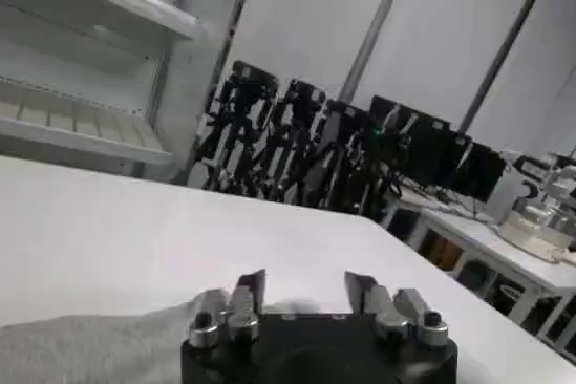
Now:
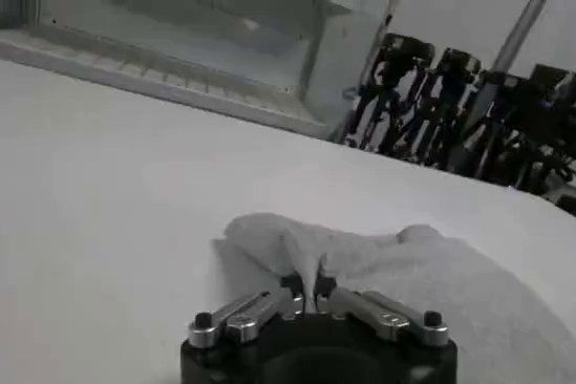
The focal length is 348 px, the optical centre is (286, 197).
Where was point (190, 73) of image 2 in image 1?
[2, 92]
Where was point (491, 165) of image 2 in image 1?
[342, 183]
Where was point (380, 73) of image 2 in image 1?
[232, 101]
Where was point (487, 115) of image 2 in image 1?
[334, 141]
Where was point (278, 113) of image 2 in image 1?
[117, 142]
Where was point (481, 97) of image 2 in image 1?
[328, 124]
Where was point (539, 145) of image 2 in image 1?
[379, 164]
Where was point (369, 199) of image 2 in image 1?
[185, 252]
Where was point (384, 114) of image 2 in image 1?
[237, 141]
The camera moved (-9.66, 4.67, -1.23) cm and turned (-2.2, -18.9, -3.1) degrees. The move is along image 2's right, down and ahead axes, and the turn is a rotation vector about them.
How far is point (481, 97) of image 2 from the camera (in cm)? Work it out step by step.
In image 1: (328, 124)
Lens distortion: small
Without the rotation = (328, 124) rotated by (2.2, 18.9, 3.1) degrees = (460, 107)
Disparity in x = 460 - 481 = -21 px
Pixels from centre = 460 - 286 = 174 px
Depth = (focal length × move right - pixels from centre × move ahead) / disparity = (348 × (-9.66) - 174 × (-1.23)) / (-21) = (-3361.68 - (-214.02)) / (-21) = -3147.66 / (-21) = 149.9 cm
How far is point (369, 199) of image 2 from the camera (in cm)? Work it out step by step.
In image 1: (185, 252)
Lens distortion: small
Without the rotation = (185, 252) rotated by (2.2, 18.9, 3.1) degrees = (300, 234)
Disparity in x = 300 - 369 = -69 px
Pixels from centre = 300 - 286 = 14 px
Depth = (focal length × move right - pixels from centre × move ahead) / disparity = (348 × (-9.66) - 14 × (-1.23)) / (-69) = (-3361.68 - (-17.22)) / (-69) = -3344.46 / (-69) = 48.5 cm
